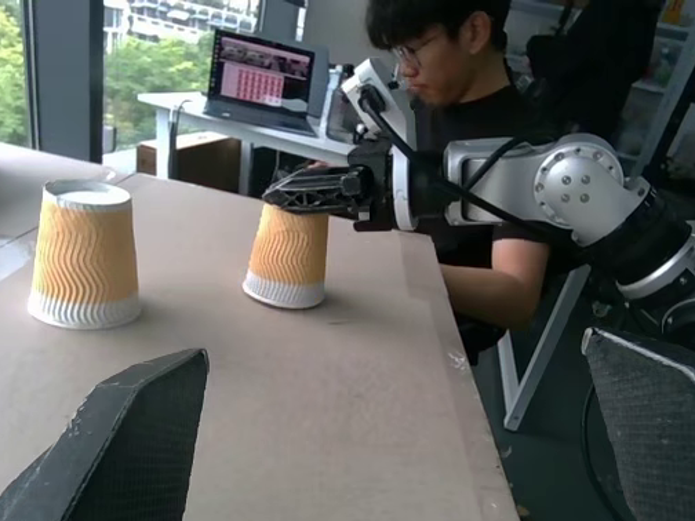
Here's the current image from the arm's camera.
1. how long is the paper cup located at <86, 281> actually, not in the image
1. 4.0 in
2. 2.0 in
1
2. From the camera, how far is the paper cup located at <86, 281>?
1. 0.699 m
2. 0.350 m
2
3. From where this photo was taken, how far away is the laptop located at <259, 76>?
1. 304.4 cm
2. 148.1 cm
2
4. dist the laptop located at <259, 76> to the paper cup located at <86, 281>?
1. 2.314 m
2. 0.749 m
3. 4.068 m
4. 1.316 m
4
